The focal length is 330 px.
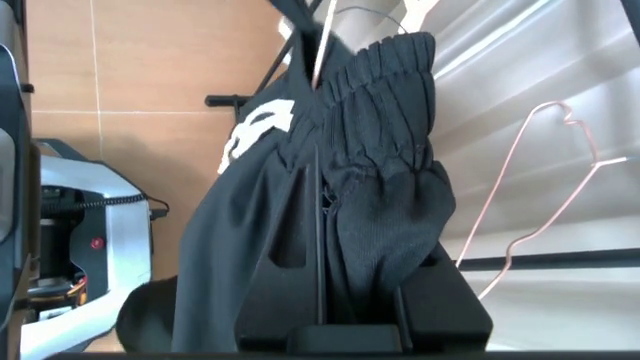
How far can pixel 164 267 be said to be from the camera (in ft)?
3.554

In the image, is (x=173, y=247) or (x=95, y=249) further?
(x=173, y=247)

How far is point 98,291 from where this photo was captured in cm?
80.2

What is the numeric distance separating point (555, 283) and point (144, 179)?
1198mm

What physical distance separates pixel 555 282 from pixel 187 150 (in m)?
1.160

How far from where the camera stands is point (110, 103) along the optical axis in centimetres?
113.6

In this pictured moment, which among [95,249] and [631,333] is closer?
[631,333]

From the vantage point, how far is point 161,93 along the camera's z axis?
1.219m

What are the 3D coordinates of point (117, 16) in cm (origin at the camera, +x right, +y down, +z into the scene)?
(-76.3, -62.5, 121.5)

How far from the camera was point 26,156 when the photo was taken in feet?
1.065

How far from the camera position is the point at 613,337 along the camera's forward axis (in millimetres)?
513

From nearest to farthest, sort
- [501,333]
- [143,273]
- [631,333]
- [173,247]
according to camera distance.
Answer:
[631,333]
[501,333]
[143,273]
[173,247]

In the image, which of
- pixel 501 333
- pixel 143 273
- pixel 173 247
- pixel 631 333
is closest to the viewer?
pixel 631 333

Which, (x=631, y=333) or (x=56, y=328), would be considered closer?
(x=631, y=333)

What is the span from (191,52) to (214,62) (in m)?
0.095

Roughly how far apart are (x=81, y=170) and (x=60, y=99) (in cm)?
40.7

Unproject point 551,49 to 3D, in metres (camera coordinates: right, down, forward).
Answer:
(0.341, -0.191, 0.465)

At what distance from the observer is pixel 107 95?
1.139 meters

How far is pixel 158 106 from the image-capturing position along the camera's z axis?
1205 mm

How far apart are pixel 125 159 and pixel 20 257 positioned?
3.017ft

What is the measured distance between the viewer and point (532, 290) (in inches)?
25.57

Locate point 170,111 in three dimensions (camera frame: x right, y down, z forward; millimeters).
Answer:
(-558, -261, 1217)

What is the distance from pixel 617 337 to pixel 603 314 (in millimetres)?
35
